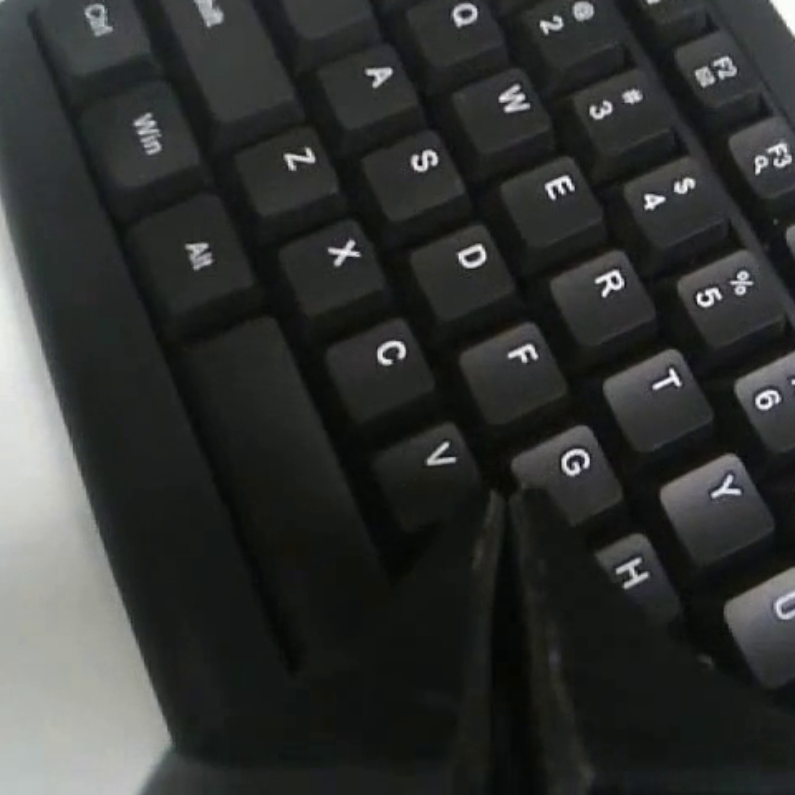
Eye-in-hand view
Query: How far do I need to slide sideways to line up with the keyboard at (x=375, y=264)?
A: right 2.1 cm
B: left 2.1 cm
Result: B
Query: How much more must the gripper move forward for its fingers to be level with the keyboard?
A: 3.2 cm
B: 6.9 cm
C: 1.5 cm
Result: A
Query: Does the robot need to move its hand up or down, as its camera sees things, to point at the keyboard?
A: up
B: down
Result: A
